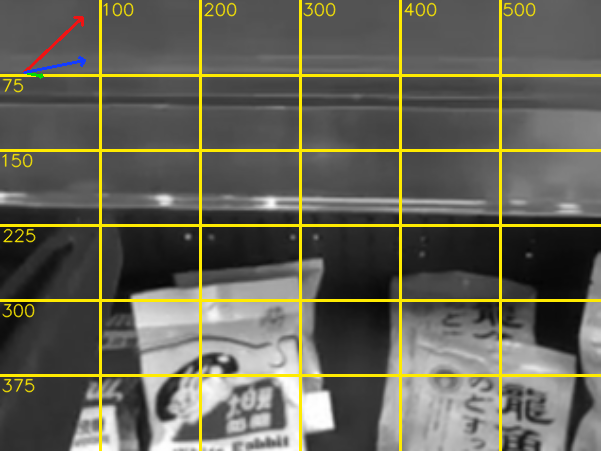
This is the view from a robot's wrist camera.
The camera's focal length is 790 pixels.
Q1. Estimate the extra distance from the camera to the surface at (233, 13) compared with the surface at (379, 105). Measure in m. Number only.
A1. 0.048

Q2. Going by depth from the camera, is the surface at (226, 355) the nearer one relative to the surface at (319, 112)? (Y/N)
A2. N

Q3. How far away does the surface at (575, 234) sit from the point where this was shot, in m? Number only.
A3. 0.715

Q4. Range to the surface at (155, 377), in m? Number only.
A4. 0.650

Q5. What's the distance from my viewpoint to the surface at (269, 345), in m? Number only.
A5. 0.657

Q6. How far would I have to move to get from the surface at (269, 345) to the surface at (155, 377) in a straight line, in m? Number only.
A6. 0.094

